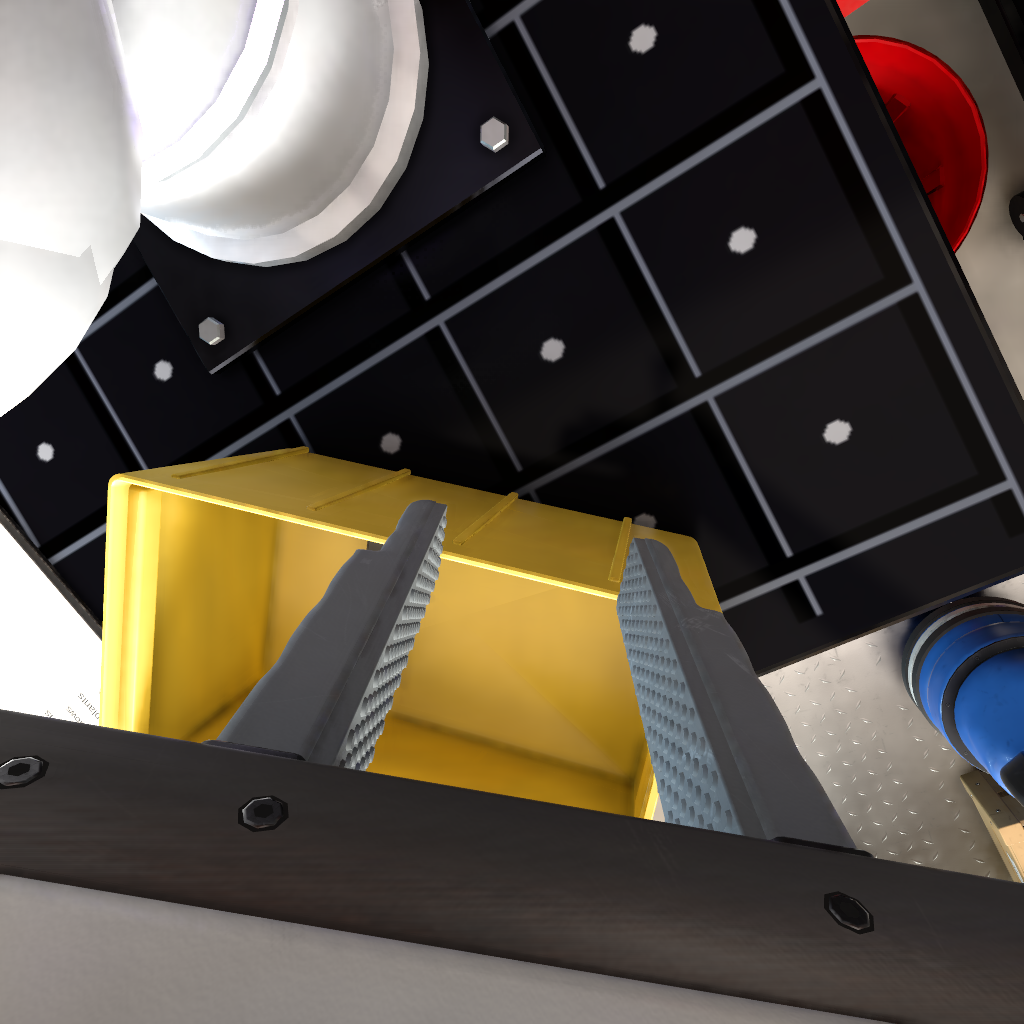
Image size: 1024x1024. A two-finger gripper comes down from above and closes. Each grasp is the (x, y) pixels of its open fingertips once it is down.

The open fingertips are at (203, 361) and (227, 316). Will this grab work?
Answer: No

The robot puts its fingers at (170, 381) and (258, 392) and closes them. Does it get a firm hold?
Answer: No

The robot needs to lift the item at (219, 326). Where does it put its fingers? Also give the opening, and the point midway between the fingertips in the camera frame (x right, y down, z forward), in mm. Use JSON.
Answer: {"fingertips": [[188, 326], [244, 335]], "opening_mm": 33, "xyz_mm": [-157, -96, 366]}

